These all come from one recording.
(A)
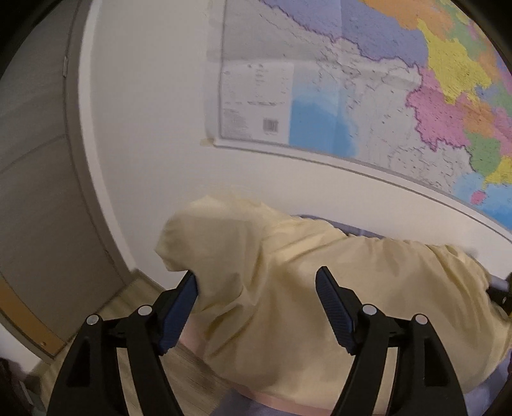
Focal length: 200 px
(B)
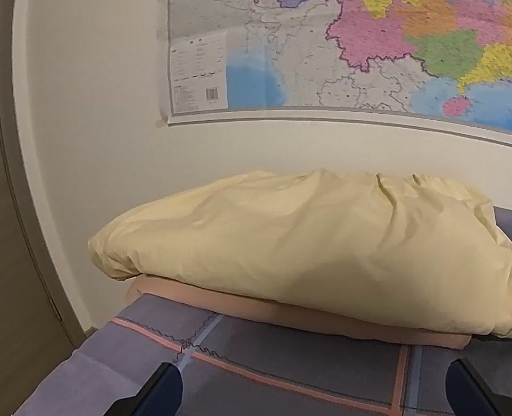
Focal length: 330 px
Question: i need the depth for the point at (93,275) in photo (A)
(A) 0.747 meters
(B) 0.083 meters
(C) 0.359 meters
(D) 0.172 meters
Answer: A

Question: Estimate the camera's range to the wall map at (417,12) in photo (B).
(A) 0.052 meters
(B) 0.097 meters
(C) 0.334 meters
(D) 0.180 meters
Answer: C

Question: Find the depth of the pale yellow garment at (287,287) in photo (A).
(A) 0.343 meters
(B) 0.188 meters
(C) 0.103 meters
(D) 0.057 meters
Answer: B

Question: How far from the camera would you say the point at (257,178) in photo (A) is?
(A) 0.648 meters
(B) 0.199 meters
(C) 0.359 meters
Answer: C

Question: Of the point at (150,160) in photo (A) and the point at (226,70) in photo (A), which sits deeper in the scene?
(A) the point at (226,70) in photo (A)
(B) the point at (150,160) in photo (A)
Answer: B

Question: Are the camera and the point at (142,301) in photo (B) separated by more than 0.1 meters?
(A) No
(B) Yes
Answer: B

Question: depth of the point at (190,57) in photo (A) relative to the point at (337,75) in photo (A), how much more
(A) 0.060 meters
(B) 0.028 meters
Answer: A

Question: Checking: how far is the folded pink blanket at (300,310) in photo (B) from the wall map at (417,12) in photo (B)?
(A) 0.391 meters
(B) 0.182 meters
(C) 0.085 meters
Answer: A

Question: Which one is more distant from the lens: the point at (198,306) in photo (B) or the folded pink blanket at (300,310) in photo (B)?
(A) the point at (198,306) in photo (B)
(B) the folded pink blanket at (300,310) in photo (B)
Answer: A

